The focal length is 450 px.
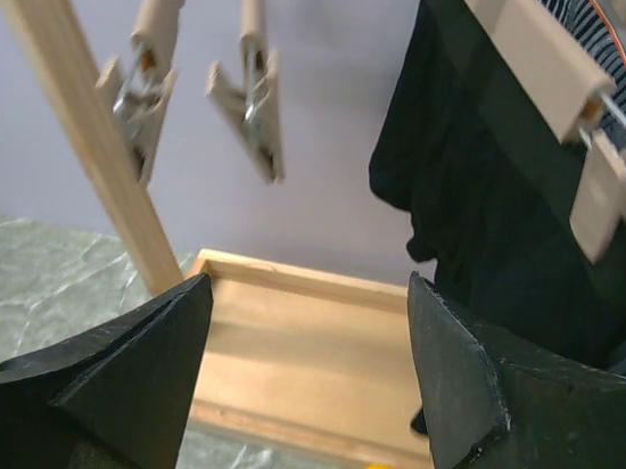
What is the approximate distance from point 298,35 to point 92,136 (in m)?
0.214

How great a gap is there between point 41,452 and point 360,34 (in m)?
0.427

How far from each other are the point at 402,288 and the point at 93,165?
425mm

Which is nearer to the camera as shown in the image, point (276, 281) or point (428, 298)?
point (428, 298)

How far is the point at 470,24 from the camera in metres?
0.274

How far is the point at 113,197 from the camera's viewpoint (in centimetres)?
40.7

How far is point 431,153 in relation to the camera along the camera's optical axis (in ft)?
1.101

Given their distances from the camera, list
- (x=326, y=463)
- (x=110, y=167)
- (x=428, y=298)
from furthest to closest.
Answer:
1. (x=326, y=463)
2. (x=110, y=167)
3. (x=428, y=298)

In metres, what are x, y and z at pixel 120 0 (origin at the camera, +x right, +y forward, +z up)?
(-0.198, 0.458, 0.241)

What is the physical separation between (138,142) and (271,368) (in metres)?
0.469

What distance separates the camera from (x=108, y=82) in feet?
0.575

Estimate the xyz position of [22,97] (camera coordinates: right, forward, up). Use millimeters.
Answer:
(-388, 598, 183)

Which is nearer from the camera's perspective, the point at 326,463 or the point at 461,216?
the point at 461,216

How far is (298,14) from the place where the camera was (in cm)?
42.2

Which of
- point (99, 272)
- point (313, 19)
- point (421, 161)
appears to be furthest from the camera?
point (99, 272)

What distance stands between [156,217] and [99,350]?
42.0 centimetres

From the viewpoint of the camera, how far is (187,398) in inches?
4.97

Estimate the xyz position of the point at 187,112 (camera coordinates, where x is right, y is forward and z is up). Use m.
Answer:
(-0.152, 0.543, 0.148)

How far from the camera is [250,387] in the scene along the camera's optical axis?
0.590m

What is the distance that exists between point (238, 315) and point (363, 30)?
0.426 m

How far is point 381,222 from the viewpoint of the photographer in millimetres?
592

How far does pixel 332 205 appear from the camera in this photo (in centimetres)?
59.4

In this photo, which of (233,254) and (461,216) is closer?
(461,216)
